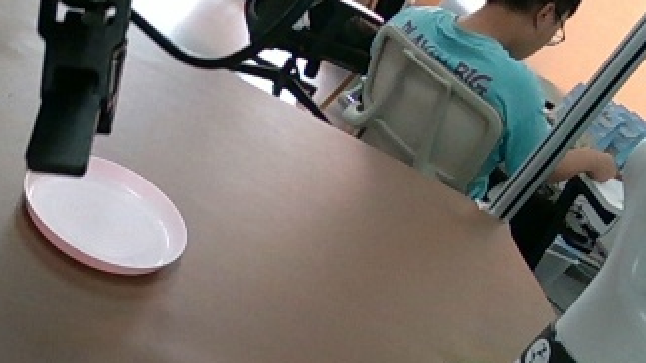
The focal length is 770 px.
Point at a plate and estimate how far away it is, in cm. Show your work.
Pixel: (110, 219)
Opposite edges: (26, 176), (179, 253)
Apparent size = sqrt((179 - 26)^2 + (253 - 176)^2) = 171 px
True size ≈ 18.6 cm
Depth = focal length * true size / apparent size = 770 * 18.6 / 171 = 83.8 cm
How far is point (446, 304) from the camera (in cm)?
113.1
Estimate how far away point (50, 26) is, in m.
0.391
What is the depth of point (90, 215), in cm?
84.9
